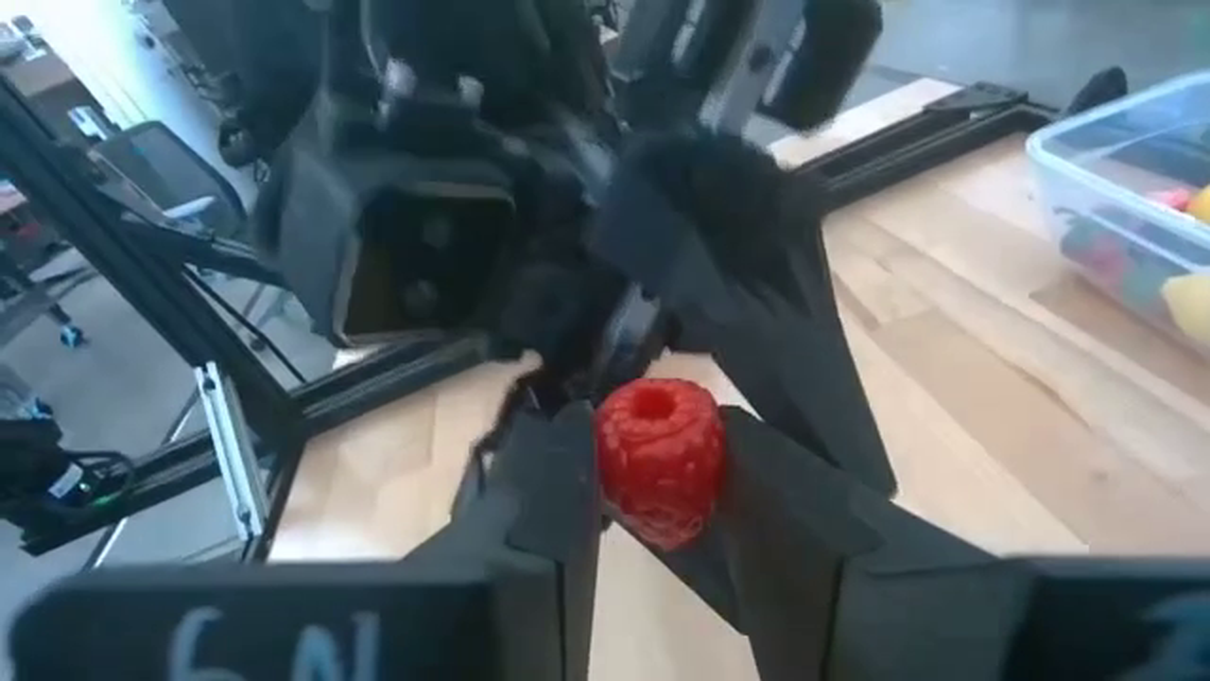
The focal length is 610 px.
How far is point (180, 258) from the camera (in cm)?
45.6
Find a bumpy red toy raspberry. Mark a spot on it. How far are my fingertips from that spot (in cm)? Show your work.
Where the fingertips would meet: pixel (665, 444), depth ≈ 10.9 cm
Bumpy red toy raspberry: pixel (656, 417), depth ≈ 9.8 cm
Ahead = object depth - fingertip depth = 9.8 - 10.9 = -1.1 cm
Right of the fingertips ≈ -0.2 cm
Down from the fingertips ≈ -0.6 cm
Straight-line distance = √(ahead² + right² + down²) = √((-1.1)² + (-0.2)² + (-0.6)²) = 1.3 cm
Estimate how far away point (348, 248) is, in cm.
12.8
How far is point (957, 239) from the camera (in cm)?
44.8
